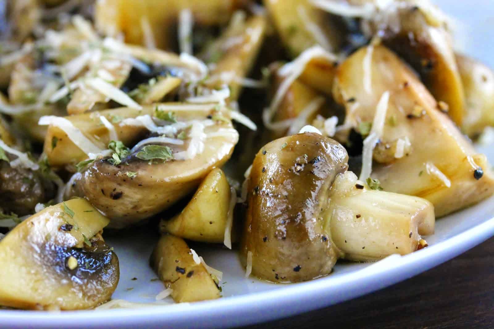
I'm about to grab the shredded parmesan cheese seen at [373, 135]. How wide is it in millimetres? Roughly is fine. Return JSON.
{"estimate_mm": 3}
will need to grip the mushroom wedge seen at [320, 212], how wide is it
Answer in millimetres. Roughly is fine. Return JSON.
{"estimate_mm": 29}
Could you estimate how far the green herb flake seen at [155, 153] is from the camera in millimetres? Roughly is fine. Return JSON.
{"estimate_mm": 156}
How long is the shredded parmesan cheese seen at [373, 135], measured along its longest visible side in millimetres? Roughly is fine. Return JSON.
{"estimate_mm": 21}
